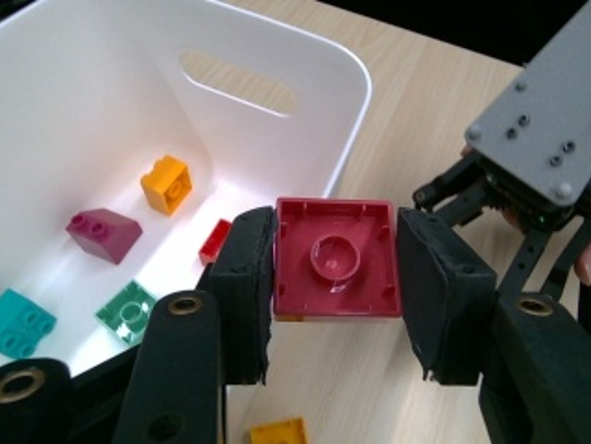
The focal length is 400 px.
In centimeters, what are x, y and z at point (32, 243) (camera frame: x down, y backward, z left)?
(1.4, -26.6, 17.4)

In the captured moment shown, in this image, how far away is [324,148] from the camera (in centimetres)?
26.2

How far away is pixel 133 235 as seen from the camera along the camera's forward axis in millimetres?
295

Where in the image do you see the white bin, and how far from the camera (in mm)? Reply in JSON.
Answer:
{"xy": [346, 71], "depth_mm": 208}

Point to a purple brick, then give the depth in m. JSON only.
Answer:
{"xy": [104, 232], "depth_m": 0.267}

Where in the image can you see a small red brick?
(215, 243)

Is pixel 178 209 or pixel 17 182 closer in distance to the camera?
pixel 17 182

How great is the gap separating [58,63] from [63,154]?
0.187 ft

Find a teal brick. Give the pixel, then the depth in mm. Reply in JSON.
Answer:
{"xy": [12, 322], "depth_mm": 233}

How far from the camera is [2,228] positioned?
0.790 feet

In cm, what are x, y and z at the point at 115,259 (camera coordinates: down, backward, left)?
(2.7, -28.5, 12.7)

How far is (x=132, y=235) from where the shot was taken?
0.293 meters

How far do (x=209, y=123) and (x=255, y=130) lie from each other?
0.132ft

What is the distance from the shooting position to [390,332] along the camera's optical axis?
28.0 cm

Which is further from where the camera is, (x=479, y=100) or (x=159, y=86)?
(x=479, y=100)

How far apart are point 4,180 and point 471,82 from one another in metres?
0.431

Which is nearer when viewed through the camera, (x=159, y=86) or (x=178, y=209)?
(x=159, y=86)

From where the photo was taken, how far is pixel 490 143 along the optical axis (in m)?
0.176

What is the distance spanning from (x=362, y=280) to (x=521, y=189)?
130 mm

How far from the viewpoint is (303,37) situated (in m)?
0.210

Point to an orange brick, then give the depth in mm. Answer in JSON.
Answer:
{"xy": [165, 184], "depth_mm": 291}

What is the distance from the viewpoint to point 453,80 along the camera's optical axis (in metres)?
0.432

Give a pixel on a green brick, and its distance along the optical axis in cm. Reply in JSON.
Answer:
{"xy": [128, 311], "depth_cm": 25.2}
